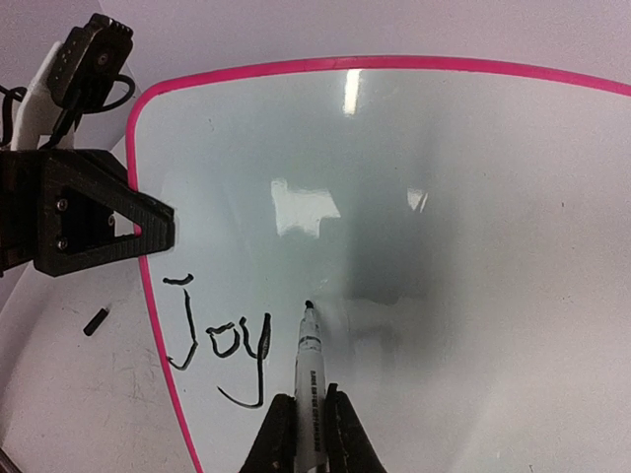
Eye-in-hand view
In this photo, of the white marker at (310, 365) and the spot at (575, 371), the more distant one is the spot at (575, 371).
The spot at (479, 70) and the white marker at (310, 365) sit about 13.0 centimetres from each other.
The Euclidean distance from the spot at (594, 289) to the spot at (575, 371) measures 4.7 centimetres.
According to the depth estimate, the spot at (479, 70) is 11.4 centimetres from the camera.
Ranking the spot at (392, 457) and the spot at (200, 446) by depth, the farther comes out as the spot at (200, 446).
